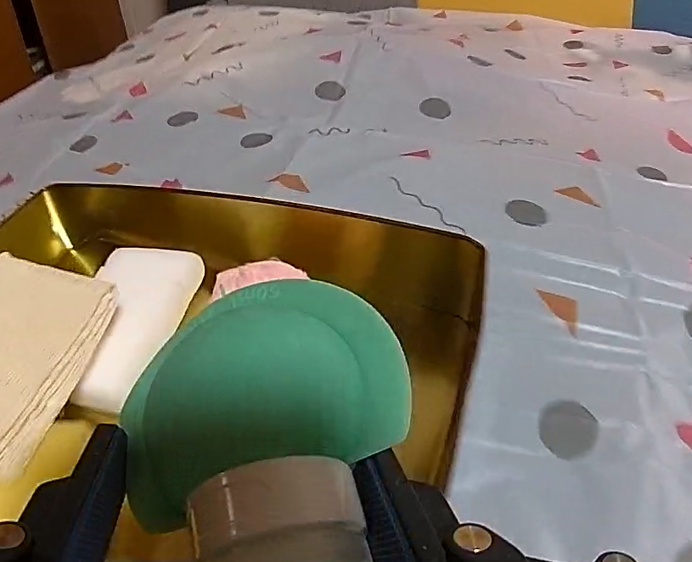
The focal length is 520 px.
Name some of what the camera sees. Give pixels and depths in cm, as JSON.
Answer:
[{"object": "gold tray", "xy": [453, 299], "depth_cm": 25.8}, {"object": "green lid", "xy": [271, 396], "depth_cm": 10.2}, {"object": "dotted tablecloth", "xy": [623, 256], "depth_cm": 31.0}, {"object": "white block", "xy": [148, 324], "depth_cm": 23.5}, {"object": "little grey jar", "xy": [288, 558], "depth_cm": 7.9}]

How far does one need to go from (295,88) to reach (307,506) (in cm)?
46.8

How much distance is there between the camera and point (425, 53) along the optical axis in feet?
1.763

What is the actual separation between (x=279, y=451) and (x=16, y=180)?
0.443m

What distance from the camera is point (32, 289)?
8.32 inches

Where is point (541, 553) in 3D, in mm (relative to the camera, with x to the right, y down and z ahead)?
(83, 105, 178)

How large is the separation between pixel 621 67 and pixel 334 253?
0.559 m

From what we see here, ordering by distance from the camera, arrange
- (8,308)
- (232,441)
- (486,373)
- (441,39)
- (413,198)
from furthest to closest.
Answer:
(441,39), (413,198), (486,373), (8,308), (232,441)

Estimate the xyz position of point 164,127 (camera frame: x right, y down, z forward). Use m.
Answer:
(-0.166, -0.146, 0.454)

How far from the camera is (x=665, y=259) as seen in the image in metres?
0.311

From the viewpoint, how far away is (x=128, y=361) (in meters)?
0.221

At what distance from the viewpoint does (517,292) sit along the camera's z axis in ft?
0.935

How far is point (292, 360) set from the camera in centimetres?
10.5

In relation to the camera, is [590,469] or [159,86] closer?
[590,469]

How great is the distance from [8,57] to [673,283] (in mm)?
1259

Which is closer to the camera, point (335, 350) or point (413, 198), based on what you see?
point (335, 350)

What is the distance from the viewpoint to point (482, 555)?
7.5 cm

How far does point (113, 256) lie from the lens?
0.883 ft
